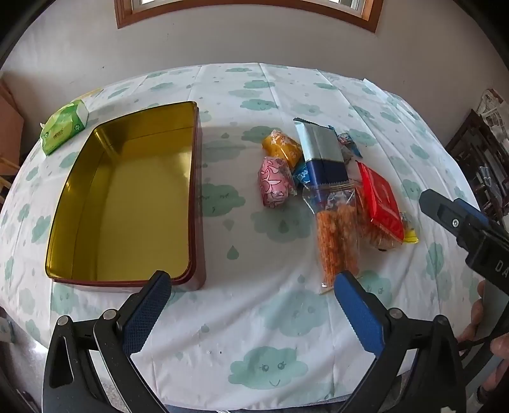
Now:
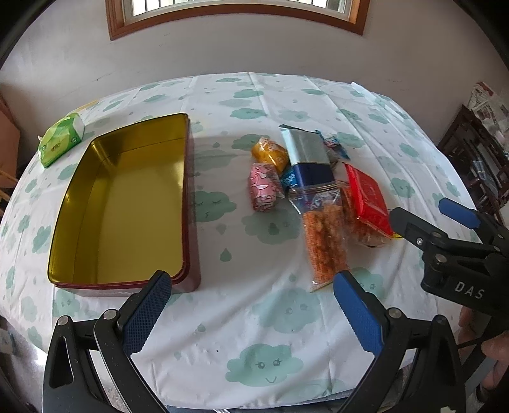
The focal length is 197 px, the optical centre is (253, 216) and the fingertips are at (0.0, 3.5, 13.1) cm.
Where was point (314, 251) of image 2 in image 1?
[326, 253]
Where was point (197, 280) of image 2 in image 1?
[202, 278]
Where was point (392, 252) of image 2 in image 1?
[401, 257]
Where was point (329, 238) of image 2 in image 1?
[342, 240]
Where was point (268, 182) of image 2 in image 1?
[280, 177]
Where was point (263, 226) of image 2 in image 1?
[273, 223]
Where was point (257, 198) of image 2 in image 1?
[268, 194]
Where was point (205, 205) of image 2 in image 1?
[213, 198]
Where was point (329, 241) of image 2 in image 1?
[342, 243]
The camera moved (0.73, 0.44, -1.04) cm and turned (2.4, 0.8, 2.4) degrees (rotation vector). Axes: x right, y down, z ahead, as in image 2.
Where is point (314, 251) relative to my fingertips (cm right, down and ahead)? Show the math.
In image 1: (326, 253)
Lens distortion: too large to triangulate
Estimated depth ≈ 17.2 cm
Right of the camera ≈ 5.6 cm
Down from the camera ≈ 3.3 cm
Offset = (right, down, depth) − fingertips = (5.6, 3.3, 17.2) − (0.0, 3.5, 13.1) = (5.6, -0.2, 4.1) cm
Between the fingers? no
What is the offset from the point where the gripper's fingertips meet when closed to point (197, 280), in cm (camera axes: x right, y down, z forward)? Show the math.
In image 1: (202, 278)
Lens distortion: small
Corrected for the turn = (202, 278) rotated by (-2.4, -0.8, -2.4) degrees = (201, 290)
Disparity in y = 290 − 280 = 10 px
Pixels from centre = 290 − 216 = 74 px
Depth = (focal length × move down − pixels from centre × move ahead) ÷ disparity = (197 × 0.44 − 74 × (-1.04)) ÷ 10 = (86.68 − (-76.96)) ÷ 10 = 163.64 ÷ 10 = 16.4 cm
Right of the camera ≈ -5.0 cm
Down from the camera ≈ 5.7 cm
Offset = (right, down, depth) − fingertips = (-5.0, 5.7, 16.4) − (0.0, 3.5, 13.1) = (-5.0, 2.2, 3.3) cm
Between the fingers? no
